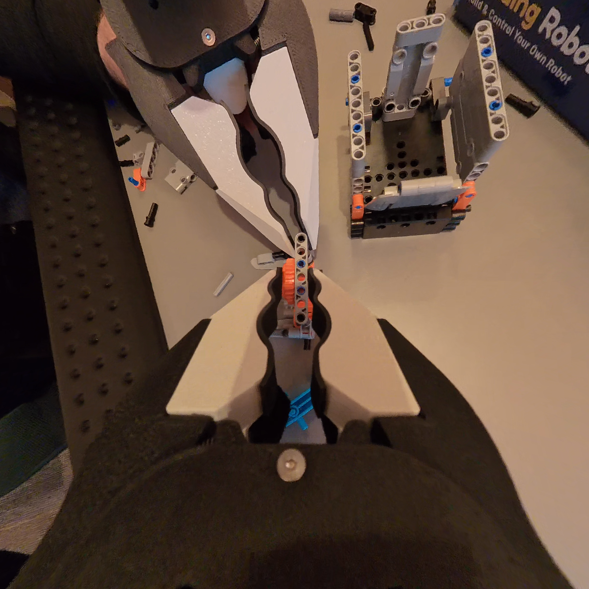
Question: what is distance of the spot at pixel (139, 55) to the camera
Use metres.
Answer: 0.111 m.

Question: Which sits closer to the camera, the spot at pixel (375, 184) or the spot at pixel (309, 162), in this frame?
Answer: the spot at pixel (309, 162)

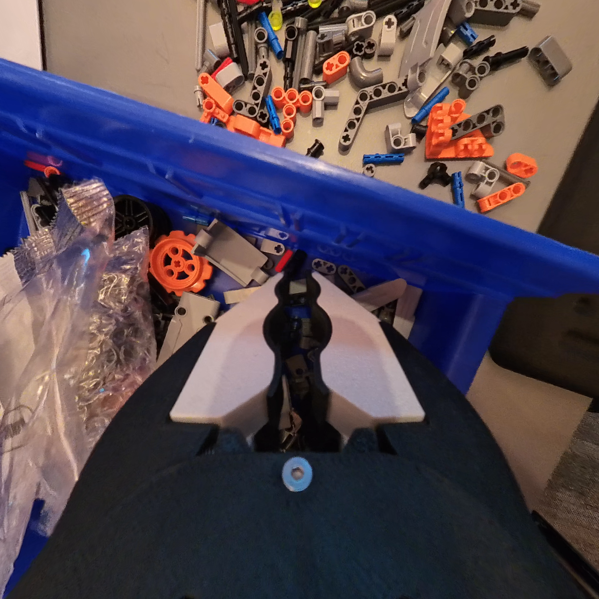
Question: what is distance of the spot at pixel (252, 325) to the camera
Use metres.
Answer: 0.093 m.

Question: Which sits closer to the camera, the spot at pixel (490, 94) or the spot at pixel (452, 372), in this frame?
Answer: the spot at pixel (452, 372)

